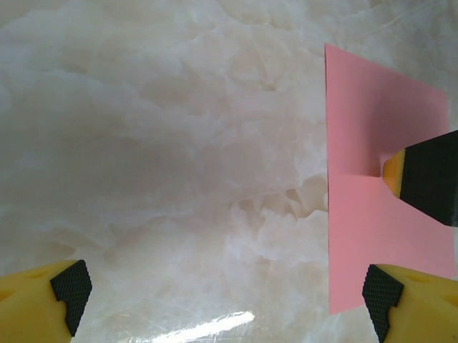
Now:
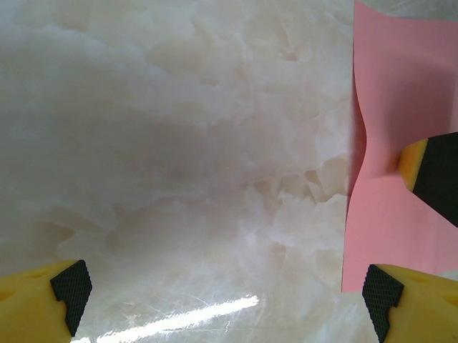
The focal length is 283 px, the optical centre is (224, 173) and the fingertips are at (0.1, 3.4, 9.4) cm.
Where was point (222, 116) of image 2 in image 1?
[208, 142]
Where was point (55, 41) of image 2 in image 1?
[60, 82]
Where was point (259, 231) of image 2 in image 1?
[244, 246]
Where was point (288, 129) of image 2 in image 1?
[269, 152]
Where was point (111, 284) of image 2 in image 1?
[108, 297]
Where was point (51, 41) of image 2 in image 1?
[57, 82]
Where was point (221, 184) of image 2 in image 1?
[208, 203]
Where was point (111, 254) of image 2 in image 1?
[108, 270]
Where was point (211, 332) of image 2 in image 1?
[201, 341]
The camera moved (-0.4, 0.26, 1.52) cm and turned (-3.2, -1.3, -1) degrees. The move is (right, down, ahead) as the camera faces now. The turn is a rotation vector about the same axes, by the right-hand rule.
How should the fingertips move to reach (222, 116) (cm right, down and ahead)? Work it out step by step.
Same point in image 1: (208, 142)
Lens distortion: small
Without the rotation = (208, 142) rotated by (3.2, 1.3, 1) degrees = (215, 126)
Shift in y = 126 - 116 = 10 px
Pixels from centre = 126 - 173 = -47 px
Depth = (focal length * move down - pixels from centre * move ahead) / shift = (283 * 0.26 - (-47) * 1.52) / 10 = (73.58 - (-71.44)) / 10 = 145.02 / 10 = 14.5 cm
Right of the camera = (x - centre x) * depth / focal length = (222 - 224) * 14.5 / 283 = -0.1 cm
Down from the camera = (y - centre y) * depth / focal length = (116 - 173) * 14.5 / 283 = -2.9 cm
From the fingertips = (right, down, depth) - fingertips = (-0.1, -2.9, 14.5) - (0.1, 3.4, 9.4) = (-0.2, -6.3, 5.1) cm
Between the fingers? no
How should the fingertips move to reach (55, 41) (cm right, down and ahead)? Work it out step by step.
Same point in image 1: (60, 82)
Lens distortion: small
Without the rotation = (60, 82) rotated by (3.2, 1.3, 1) degrees = (67, 63)
Shift in y = 63 - 41 = 22 px
Pixels from centre = 63 - 173 = -110 px
Depth = (focal length * move down - pixels from centre * move ahead) / shift = (283 * 0.26 - (-110) * 1.52) / 22 = (73.58 - (-167.2)) / 22 = 240.78 / 22 = 10.9 cm
Right of the camera: about -6.6 cm
Down from the camera: about -5.3 cm
From the fingertips = (right, down, depth) - fingertips = (-6.6, -5.3, 10.9) - (0.1, 3.4, 9.4) = (-6.7, -8.7, 1.5) cm
Between the fingers? no
